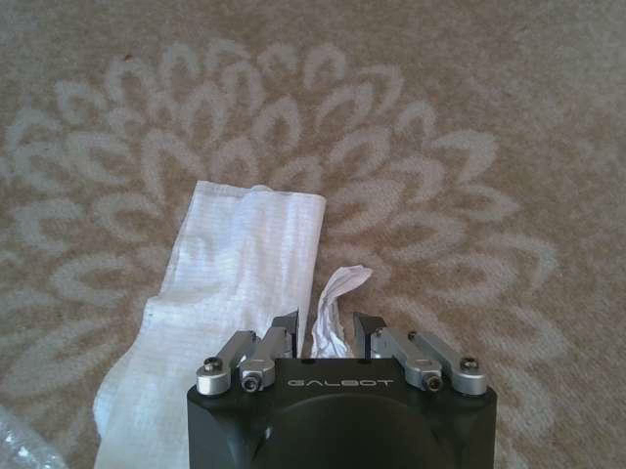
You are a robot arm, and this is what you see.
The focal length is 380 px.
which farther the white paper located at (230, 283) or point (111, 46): point (111, 46)
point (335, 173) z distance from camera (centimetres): 29.0
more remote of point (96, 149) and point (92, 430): point (96, 149)
